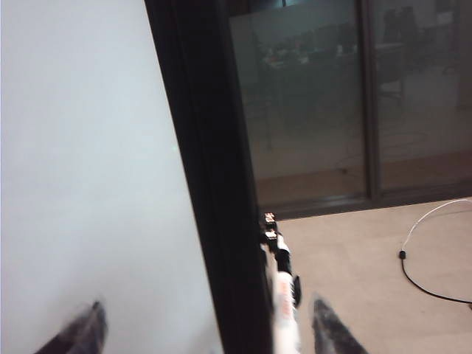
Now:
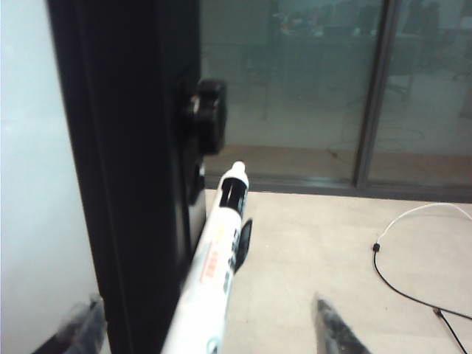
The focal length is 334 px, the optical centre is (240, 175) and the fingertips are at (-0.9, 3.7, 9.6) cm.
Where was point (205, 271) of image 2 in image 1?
[284, 312]
